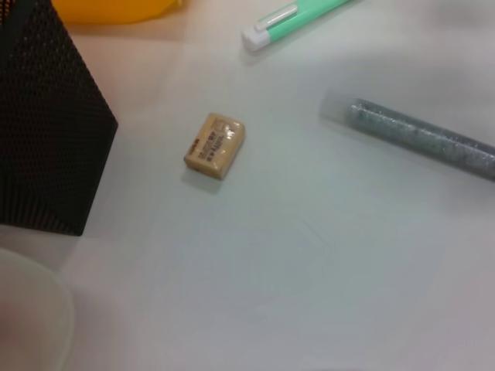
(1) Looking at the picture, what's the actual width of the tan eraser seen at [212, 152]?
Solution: Just about 2cm.
